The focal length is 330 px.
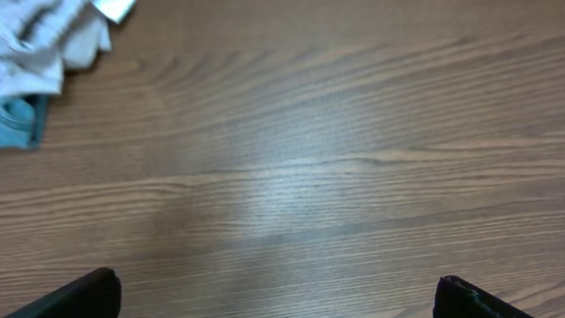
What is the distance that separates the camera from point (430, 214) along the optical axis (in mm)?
351

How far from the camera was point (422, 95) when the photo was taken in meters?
0.369

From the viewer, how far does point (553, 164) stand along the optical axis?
1.230 feet

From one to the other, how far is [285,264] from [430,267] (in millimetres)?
153

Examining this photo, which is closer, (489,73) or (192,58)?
(192,58)

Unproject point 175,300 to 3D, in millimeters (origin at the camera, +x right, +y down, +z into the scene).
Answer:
(-103, 135, 313)

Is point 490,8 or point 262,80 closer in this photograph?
point 262,80

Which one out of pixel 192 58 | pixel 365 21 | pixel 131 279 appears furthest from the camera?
pixel 365 21

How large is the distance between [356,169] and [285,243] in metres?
0.106

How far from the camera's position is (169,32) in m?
0.348

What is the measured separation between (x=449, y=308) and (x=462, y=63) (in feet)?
1.194

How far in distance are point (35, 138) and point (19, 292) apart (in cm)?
14.4

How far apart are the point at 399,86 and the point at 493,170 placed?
14.0 cm

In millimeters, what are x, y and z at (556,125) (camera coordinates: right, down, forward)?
(315, -39, 382)

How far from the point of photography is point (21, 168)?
31.3 cm

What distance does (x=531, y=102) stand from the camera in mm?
382

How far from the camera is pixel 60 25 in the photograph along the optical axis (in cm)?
27.3

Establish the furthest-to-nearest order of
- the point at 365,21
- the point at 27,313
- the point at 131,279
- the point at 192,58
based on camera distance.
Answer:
the point at 365,21 > the point at 192,58 > the point at 131,279 > the point at 27,313

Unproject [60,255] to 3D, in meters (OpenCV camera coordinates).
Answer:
(-0.210, 0.091, 0.307)

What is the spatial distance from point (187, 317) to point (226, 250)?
0.239ft

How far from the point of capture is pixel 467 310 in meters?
0.079

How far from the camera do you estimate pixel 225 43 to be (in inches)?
13.90
